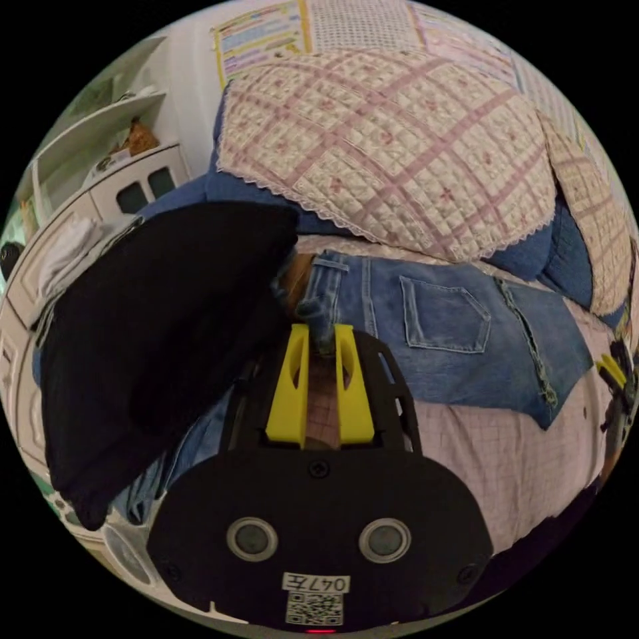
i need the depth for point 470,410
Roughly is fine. ~26 centimeters
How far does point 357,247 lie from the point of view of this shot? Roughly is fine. ~57 centimeters
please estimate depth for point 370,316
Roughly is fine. ~38 centimeters
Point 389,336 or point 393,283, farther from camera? point 393,283
